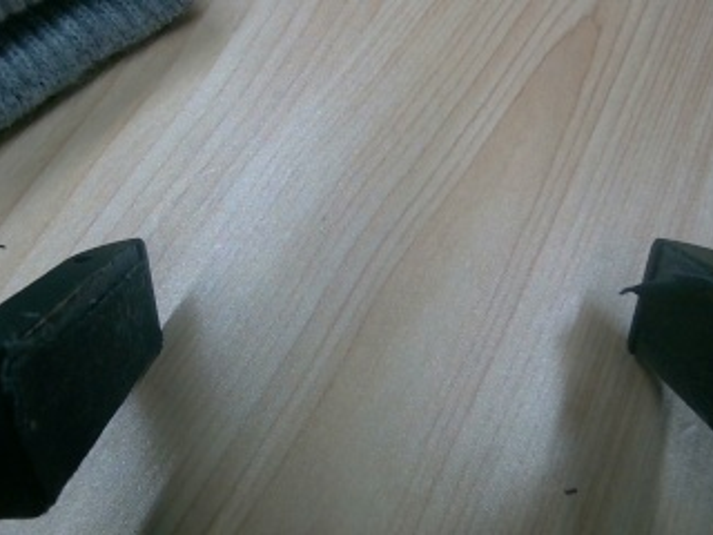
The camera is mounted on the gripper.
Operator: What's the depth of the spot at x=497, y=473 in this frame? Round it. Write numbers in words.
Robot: Nine centimetres
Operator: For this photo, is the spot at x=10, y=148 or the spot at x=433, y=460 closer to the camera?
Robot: The spot at x=433, y=460
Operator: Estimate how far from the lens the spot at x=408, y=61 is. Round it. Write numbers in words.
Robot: Twelve centimetres
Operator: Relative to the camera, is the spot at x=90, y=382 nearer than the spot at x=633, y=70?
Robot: Yep
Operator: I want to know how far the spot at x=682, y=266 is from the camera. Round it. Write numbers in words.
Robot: Seven centimetres
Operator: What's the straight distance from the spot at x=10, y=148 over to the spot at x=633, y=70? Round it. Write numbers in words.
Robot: Fifteen centimetres
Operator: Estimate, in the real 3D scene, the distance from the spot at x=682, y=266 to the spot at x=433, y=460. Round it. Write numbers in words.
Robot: Five centimetres
